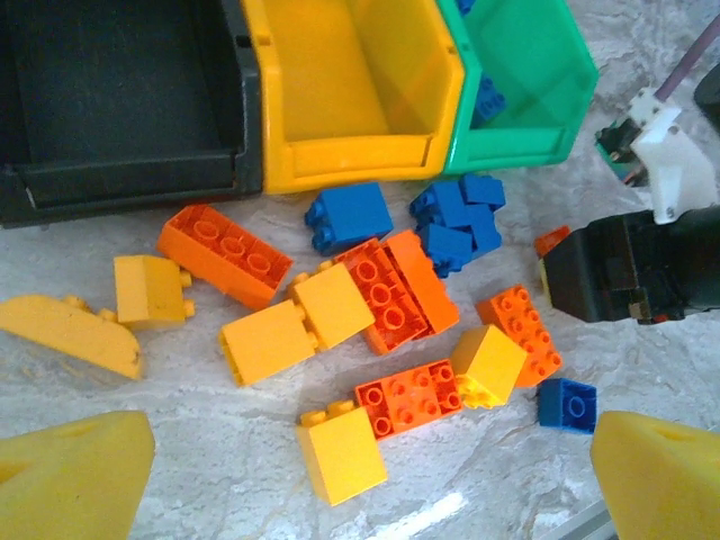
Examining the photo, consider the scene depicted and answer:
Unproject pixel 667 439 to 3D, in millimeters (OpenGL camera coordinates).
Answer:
(52, -29, -75)

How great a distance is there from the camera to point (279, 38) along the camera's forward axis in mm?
308

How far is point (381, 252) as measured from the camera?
26.9 cm

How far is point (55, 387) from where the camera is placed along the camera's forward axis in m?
0.208

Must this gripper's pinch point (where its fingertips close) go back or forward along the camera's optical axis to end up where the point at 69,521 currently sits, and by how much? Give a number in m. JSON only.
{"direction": "back", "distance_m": 0.023}

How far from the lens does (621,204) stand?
40.3 cm

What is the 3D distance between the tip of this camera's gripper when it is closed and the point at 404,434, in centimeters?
18.6

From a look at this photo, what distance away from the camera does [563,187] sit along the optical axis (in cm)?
38.0

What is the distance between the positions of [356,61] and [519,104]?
0.140 metres

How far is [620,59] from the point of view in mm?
472

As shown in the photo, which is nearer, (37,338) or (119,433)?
(119,433)

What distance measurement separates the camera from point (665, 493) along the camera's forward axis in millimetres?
71

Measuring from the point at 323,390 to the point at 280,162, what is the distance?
130 millimetres

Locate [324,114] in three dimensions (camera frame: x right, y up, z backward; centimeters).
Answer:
(-2.8, 10.8, -30.4)

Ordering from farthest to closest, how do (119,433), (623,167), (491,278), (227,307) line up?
(491,278)
(623,167)
(227,307)
(119,433)

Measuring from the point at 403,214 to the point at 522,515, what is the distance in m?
0.212

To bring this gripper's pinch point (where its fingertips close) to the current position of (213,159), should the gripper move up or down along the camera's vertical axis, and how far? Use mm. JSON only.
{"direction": "up", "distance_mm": 91}

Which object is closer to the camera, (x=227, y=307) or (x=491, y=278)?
(x=227, y=307)

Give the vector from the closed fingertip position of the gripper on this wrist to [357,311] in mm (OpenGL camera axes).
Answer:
(-6, 13, -150)

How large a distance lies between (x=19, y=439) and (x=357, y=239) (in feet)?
0.652

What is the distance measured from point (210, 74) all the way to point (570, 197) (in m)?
0.300

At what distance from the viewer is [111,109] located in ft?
0.825

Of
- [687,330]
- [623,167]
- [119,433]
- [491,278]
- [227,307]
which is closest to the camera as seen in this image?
[119,433]

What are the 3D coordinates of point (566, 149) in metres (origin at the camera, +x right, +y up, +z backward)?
(0.154, 0.094, -0.337)

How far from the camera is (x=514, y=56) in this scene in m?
0.358

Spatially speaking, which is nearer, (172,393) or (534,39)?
(172,393)

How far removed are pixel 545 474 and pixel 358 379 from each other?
5.79 inches
